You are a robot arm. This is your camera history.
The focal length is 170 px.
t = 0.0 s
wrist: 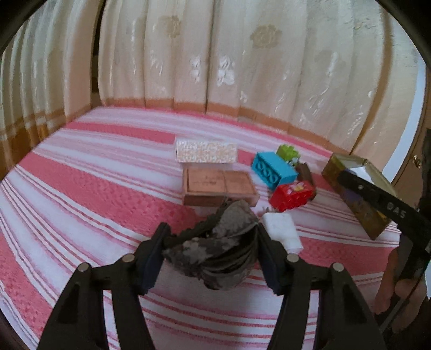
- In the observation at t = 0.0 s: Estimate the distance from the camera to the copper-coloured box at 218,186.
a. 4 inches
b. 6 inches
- b
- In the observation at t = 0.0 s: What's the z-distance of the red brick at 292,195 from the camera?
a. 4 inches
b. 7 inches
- b
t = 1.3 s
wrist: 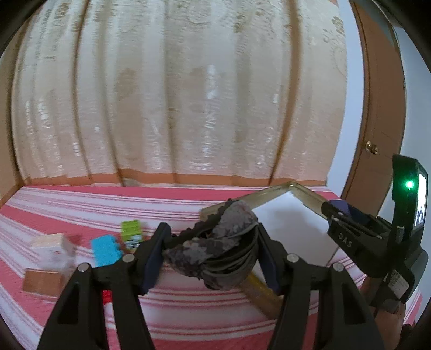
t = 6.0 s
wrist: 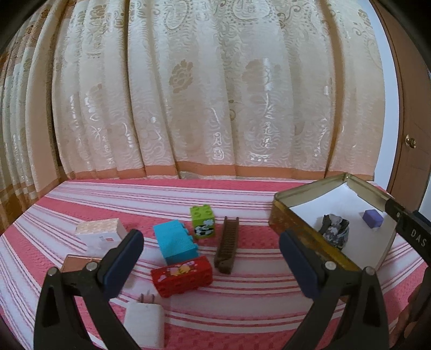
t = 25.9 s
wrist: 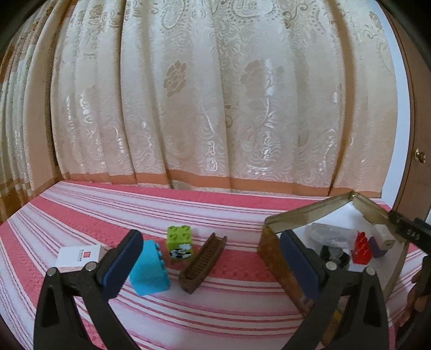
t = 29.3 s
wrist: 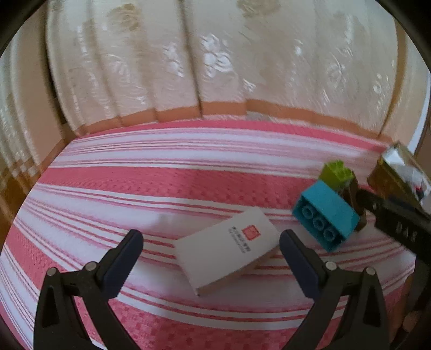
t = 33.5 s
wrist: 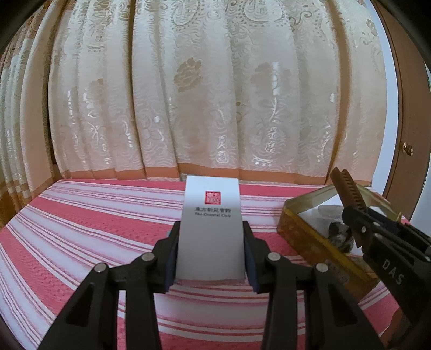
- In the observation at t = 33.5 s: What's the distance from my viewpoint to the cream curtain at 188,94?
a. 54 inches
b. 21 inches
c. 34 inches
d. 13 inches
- d
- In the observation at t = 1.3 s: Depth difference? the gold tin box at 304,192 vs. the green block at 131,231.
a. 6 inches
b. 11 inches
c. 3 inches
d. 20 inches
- a
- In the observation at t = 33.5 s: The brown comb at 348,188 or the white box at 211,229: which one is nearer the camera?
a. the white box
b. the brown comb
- a
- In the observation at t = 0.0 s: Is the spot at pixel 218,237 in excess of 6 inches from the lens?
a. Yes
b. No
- b
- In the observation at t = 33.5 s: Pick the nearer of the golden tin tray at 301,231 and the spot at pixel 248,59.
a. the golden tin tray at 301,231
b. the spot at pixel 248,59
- a
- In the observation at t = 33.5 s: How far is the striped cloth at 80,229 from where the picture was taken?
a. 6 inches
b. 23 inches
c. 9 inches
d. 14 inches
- c
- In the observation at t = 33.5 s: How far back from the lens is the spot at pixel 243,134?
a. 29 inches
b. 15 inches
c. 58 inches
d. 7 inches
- b
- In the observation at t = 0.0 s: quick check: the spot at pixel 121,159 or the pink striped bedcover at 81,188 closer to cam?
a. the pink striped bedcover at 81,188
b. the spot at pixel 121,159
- a
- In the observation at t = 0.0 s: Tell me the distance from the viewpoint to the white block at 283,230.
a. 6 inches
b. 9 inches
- a
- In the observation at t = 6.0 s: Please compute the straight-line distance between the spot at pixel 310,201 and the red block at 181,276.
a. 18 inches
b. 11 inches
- b
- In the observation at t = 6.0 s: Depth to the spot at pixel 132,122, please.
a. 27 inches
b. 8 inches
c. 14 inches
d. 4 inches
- c
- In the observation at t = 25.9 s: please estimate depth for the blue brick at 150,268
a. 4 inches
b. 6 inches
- b
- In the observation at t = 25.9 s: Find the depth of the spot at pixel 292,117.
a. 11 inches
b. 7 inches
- a
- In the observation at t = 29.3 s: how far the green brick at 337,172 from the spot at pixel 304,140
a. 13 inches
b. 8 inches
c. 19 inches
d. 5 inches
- d
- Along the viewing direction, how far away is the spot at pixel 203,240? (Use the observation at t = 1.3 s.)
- 3 inches
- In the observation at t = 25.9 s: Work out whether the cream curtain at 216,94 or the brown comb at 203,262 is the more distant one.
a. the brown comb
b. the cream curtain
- b
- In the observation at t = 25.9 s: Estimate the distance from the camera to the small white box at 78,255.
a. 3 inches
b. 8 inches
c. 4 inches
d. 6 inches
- d
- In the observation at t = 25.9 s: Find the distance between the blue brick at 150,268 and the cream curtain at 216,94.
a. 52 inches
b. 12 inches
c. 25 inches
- b
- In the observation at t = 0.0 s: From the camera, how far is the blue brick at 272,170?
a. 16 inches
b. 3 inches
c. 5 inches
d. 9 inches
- d
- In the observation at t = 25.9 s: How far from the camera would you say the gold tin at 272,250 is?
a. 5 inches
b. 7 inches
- b
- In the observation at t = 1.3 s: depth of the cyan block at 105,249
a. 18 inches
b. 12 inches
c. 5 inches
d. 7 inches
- d
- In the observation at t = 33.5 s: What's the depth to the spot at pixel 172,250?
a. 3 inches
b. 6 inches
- a
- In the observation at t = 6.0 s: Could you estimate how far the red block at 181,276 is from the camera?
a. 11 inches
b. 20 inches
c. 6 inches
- c
